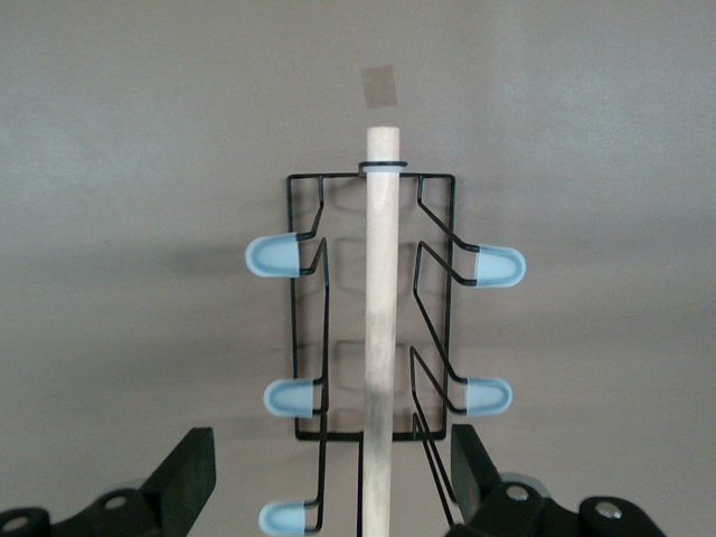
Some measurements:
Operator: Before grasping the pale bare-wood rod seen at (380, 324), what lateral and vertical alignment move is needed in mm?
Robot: right by 19 mm; up by 37 mm
